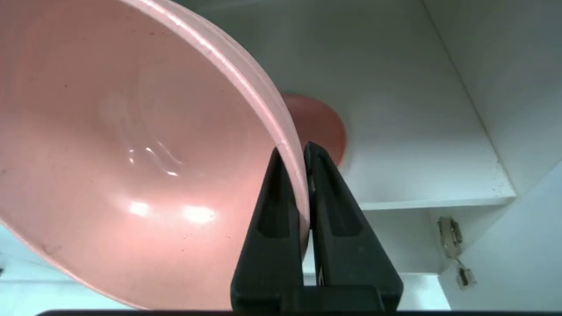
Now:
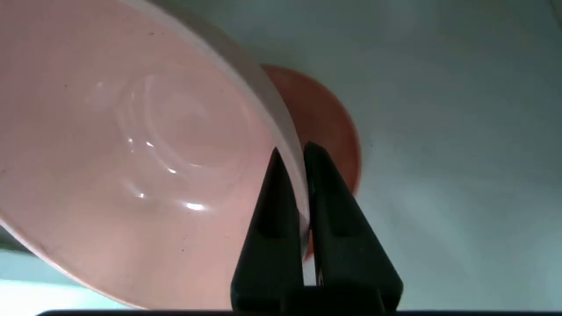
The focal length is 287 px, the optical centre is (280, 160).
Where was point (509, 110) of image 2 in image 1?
[424, 100]
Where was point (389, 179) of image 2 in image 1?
[366, 142]
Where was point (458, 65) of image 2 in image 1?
[396, 81]
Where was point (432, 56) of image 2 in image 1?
[381, 79]
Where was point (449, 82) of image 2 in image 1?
[391, 90]
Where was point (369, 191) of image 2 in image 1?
[356, 149]
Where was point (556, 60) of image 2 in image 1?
[445, 72]
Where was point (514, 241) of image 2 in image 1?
[430, 160]
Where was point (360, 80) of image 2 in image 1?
[343, 96]
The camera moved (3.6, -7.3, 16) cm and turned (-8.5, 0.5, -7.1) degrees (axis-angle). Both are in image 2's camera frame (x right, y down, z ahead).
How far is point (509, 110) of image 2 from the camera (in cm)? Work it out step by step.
Match in image 1: (424, 100)
Lens distortion: small
With the camera's turn undone = (424, 100) rotated by (8.5, -0.5, 7.1) degrees = (436, 73)
Shift in x = 436 − 509 = -73 px
Pixels from centre = 436 − 280 = 156 px
Depth = (focal length × move right − pixels from centre × move ahead) ÷ shift = (287 × 3.6 − 156 × 16) ÷ (-73) = (1033.2 − 2496) ÷ (-73) = -1462.8 ÷ (-73) = 20.0 cm
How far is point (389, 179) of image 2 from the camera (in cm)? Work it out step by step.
Match in image 1: (366, 142)
Lens distortion: small
With the camera's turn undone = (366, 142) rotated by (8.5, -0.5, 7.1) degrees = (369, 110)
Shift in y = 110 − 179 = -69 px
Pixels from centre = 110 − 160 = -50 px
Depth = (focal length × move down − pixels from centre × move ahead) ÷ shift = (287 × (-7.3) − (-50) × 16) ÷ (-69) = (-2095.1 − (-800)) ÷ (-69) = -1295.1 ÷ (-69) = 18.8 cm
